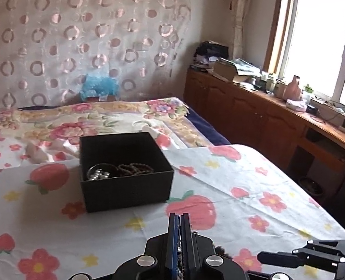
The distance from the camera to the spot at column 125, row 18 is 5.9 feet.
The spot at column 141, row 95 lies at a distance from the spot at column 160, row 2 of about 3.4 feet.
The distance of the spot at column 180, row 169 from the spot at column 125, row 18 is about 6.4 feet.
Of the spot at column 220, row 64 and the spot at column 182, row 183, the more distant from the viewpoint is the spot at column 220, row 64.
